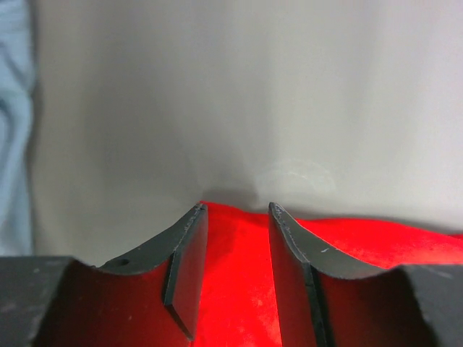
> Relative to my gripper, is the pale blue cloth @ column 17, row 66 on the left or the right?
left
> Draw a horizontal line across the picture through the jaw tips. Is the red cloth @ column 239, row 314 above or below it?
below
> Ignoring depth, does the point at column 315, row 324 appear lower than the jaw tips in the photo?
yes
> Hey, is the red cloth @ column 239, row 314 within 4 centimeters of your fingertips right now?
no
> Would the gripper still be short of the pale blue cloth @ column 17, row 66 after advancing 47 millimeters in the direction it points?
no
